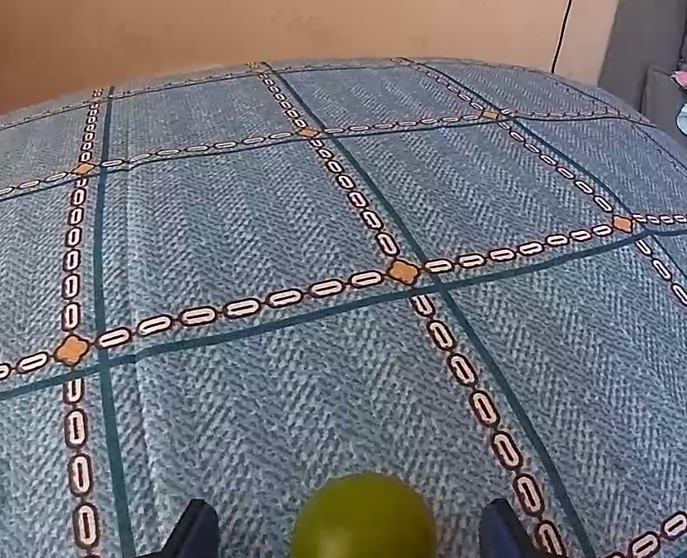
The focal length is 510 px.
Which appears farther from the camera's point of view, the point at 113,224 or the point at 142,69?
the point at 142,69

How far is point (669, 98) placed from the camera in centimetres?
119.6

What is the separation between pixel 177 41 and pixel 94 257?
1.010 meters

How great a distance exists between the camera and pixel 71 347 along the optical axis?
16.2 centimetres

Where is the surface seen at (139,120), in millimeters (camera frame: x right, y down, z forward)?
(-130, -108, 305)

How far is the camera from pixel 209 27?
40.23 inches

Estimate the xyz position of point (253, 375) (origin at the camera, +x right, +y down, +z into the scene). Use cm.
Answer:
(-2.9, 3.1, 16.2)

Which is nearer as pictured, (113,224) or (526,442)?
(526,442)

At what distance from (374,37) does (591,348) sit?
3.803 ft

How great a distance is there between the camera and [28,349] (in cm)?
16.0

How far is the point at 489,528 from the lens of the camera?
97 mm

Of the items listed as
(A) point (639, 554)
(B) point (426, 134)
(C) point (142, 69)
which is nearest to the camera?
(A) point (639, 554)

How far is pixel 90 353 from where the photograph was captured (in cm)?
16.2

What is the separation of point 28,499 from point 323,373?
10.2 centimetres

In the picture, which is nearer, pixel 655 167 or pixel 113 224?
pixel 113 224

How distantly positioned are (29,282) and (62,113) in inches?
8.05

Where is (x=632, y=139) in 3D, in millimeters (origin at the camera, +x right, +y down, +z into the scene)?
(214, -115, 334)

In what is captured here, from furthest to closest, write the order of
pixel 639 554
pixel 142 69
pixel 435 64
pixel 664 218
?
pixel 142 69
pixel 435 64
pixel 664 218
pixel 639 554

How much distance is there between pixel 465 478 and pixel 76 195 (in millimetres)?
218

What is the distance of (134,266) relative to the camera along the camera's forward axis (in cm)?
19.2

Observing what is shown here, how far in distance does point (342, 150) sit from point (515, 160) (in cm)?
9.9

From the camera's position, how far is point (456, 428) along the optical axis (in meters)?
0.153

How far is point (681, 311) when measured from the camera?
0.200m
